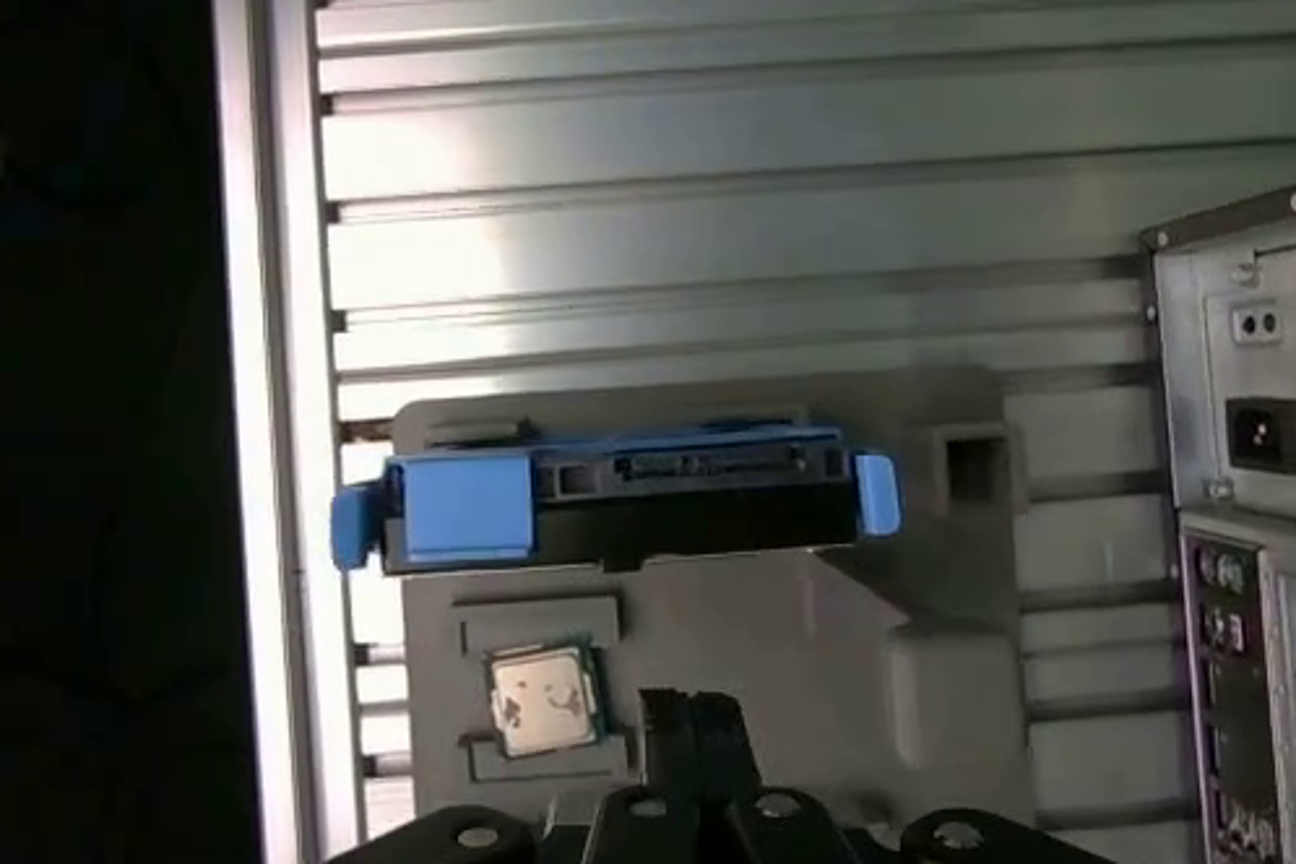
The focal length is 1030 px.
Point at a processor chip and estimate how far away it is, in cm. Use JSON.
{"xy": [547, 709], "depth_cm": 34.7}
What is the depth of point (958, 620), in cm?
24.2
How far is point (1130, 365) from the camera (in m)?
0.377
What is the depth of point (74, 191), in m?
1.188
